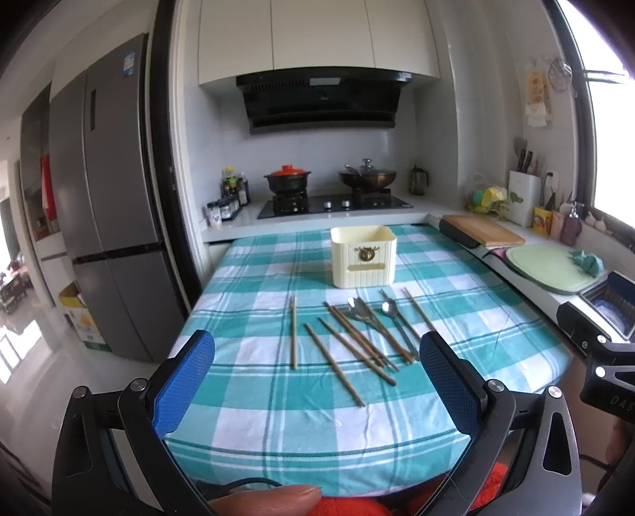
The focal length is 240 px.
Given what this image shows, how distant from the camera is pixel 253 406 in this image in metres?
0.33

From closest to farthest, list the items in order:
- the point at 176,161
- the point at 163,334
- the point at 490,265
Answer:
the point at 490,265 → the point at 176,161 → the point at 163,334

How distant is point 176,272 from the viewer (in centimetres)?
101.2

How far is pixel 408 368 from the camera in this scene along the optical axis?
1.229ft

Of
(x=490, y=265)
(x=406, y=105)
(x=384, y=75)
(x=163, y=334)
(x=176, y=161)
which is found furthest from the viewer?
(x=406, y=105)

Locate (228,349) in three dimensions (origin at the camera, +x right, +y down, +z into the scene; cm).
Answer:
(-17.7, 17.4, 45.0)

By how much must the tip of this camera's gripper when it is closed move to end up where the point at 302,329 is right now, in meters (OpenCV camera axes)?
(-0.027, 0.104, 0.369)

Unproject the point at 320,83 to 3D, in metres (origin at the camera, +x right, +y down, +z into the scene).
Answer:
(0.027, -0.958, 1.059)

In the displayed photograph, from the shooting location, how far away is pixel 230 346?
18.07 inches

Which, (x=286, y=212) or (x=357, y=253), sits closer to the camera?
(x=357, y=253)

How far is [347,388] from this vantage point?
0.35 metres

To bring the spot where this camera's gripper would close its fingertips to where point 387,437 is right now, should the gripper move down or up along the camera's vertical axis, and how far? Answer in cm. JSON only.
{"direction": "down", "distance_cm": 20.4}

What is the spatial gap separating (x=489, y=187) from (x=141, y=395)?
133.9 centimetres

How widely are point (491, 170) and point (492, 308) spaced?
0.91 metres

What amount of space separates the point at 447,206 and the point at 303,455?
49.50 inches

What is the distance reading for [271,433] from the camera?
0.28 meters

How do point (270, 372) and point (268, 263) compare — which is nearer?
point (270, 372)

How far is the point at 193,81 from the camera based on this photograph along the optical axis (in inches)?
32.11

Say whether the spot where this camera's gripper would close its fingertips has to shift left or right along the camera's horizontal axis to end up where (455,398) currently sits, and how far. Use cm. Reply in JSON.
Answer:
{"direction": "right", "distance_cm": 5.4}

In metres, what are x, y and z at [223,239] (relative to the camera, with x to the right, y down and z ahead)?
(-0.409, -0.106, 1.034)

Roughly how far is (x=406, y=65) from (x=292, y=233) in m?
1.08

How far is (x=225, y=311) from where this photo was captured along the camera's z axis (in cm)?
57.0

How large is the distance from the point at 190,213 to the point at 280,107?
0.78m

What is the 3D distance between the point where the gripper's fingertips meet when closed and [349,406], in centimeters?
26.8

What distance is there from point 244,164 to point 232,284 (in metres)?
1.04

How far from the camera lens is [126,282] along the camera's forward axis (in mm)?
1010
